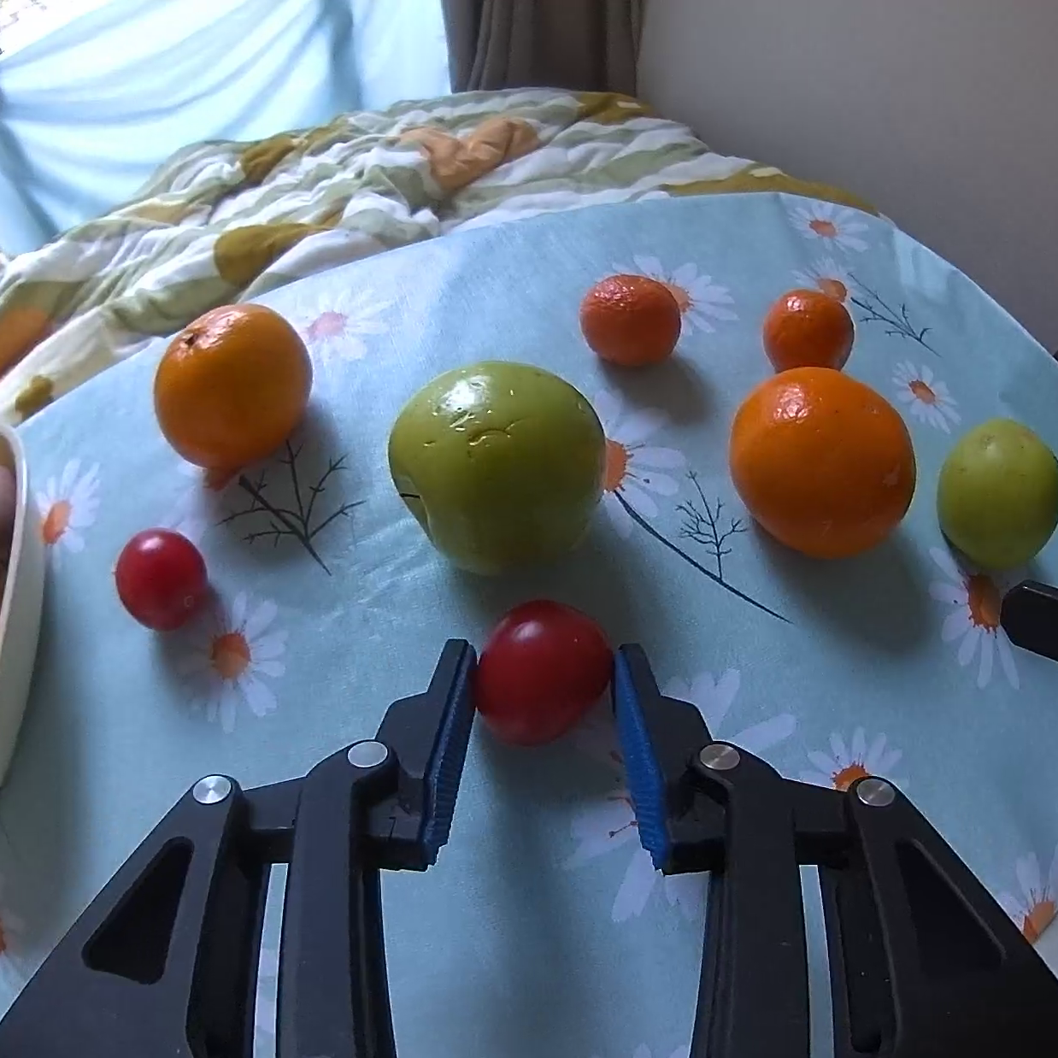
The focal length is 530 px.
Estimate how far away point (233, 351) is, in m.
0.134
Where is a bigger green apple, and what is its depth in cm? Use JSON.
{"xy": [496, 474], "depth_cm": 11.1}
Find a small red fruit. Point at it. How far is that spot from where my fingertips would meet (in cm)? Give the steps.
Where the fingertips would meet: pixel (544, 661), depth ≈ 13.1 cm
Small red fruit: pixel (542, 672), depth ≈ 11.2 cm
Ahead = object depth − fingertip depth = 11.2 − 13.1 = -1.9 cm
Right of the fingertips ≈ 0.0 cm
Down from the fingertips ≈ -0.2 cm
Distance = √(ahead² + right² + down²) = √((-1.9)² + 0.0² + (-0.2)²) = 1.9 cm
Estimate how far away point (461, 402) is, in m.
0.115
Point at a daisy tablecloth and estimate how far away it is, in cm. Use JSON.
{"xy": [514, 862], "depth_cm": 11.1}
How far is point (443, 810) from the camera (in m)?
0.076
